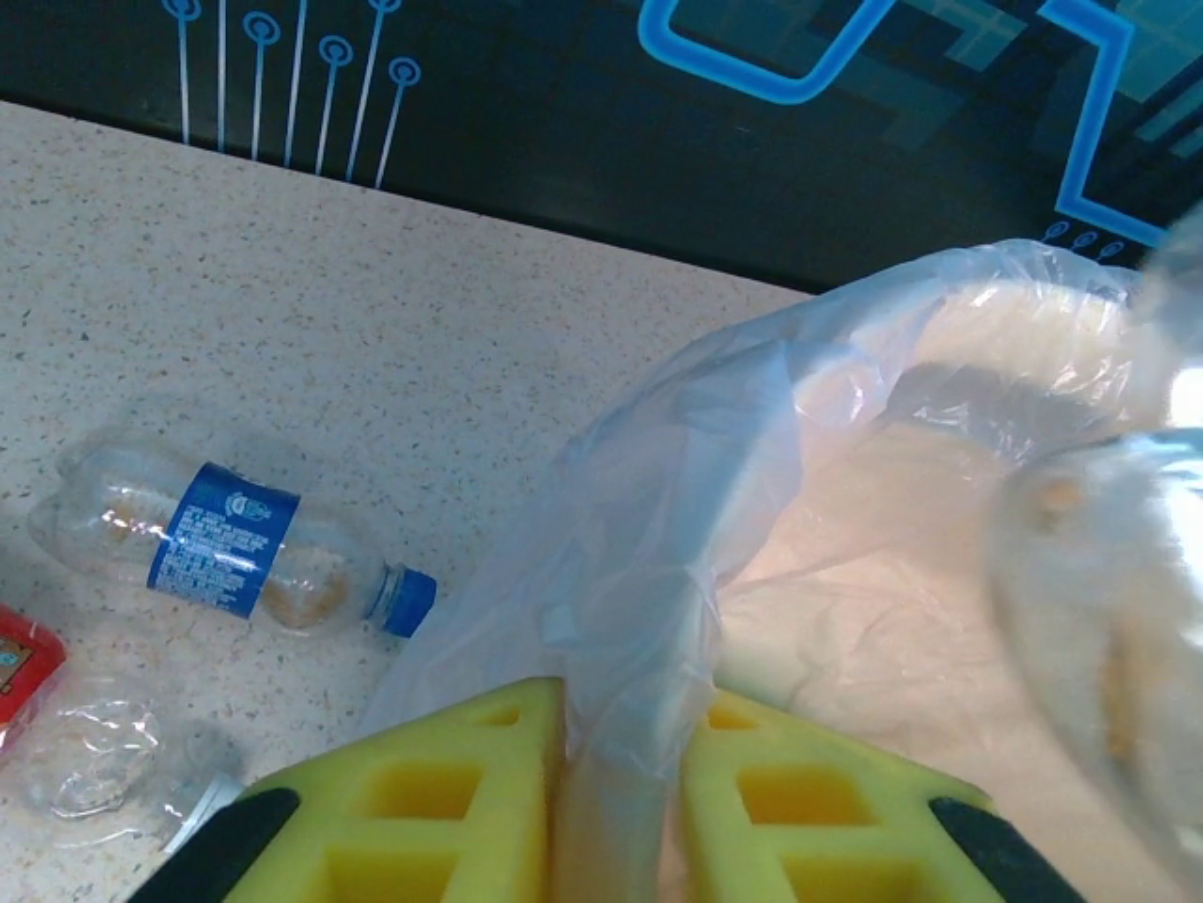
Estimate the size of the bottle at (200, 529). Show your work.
Real span ≈ 15.7 cm
Edge pixels: (59, 489), (433, 597)
Span in pixels = √((433 - 59)² + (597 - 489)²) = 389 px
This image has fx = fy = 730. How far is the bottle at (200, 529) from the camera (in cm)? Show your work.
Depth = focal length × real span / span in pixels = 730 × 15.7 / 389 = 29.5 cm
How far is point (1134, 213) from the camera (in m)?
0.585
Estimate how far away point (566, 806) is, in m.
0.076
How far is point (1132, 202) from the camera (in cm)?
57.3
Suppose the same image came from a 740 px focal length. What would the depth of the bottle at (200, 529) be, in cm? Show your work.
Depth = focal length × real span / span in pixels = 740 × 15.7 / 389 = 29.9 cm
